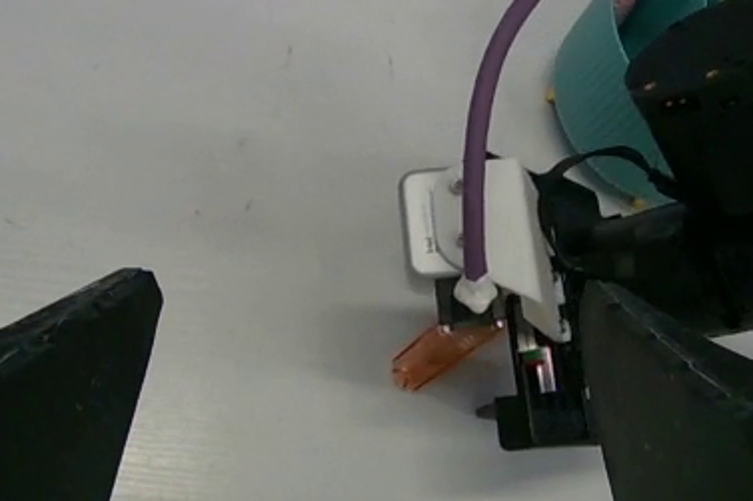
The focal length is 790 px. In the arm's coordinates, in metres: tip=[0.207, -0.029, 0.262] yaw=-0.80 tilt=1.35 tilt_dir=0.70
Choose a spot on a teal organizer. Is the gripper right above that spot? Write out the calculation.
Teal organizer: pixel (598, 114)
Going straight down, the gripper lands at: (215, 468)
Error right in the picture ≈ 0.189 m
Error up in the picture ≈ 0.199 m
Picture right, in the arm's axes = (cos(yaw), sin(yaw)) = (cos(-0.80), sin(-0.80)) = (0.697, -0.717)
Picture up, in the arm's axes = (-sin(yaw), cos(yaw)) = (0.717, 0.697)
Move = error right * picture right + error up * picture up = 0.189 * (0.697, -0.717) + 0.199 * (0.717, 0.697) = (0.274, 0.003) m
New position = tip + move = (0.207, -0.029) + (0.274, 0.003) = (0.481, -0.026) m
Distance to move = sqrt(0.274^2 + 0.003^2) = 0.274 m
Lined up (within 0.02 m)? 0.274 >= 0.02, so no
